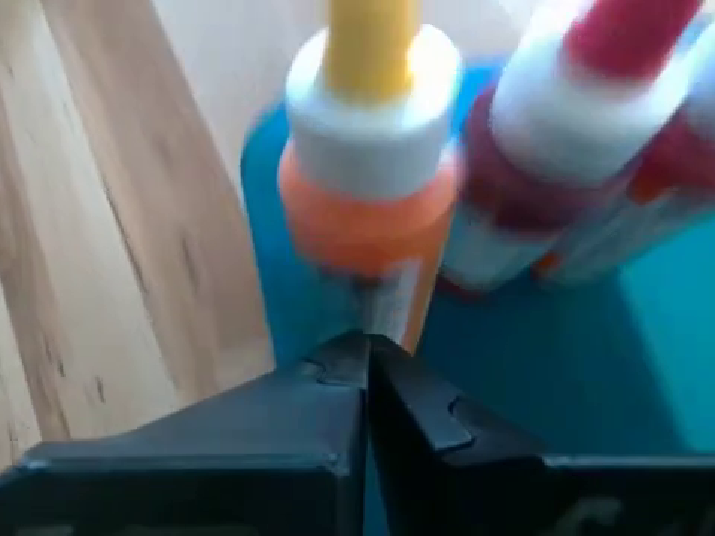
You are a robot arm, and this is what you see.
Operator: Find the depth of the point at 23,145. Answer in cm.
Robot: 17.6
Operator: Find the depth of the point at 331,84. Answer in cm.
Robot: 7.5
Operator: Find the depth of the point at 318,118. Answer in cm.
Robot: 7.6
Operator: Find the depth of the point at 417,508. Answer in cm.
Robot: 6.8
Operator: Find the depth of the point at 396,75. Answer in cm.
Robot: 7.4
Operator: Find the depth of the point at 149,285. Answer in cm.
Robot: 16.4
